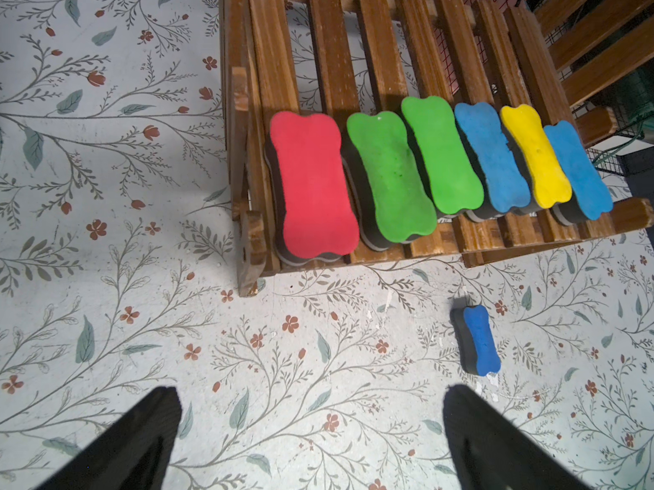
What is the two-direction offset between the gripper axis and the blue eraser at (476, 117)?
Right 10.7 cm, then up 7.2 cm.
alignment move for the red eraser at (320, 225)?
Right 0.6 cm, then up 3.6 cm.
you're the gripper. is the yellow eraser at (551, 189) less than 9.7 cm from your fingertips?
No.
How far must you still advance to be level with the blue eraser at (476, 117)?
13.0 cm.
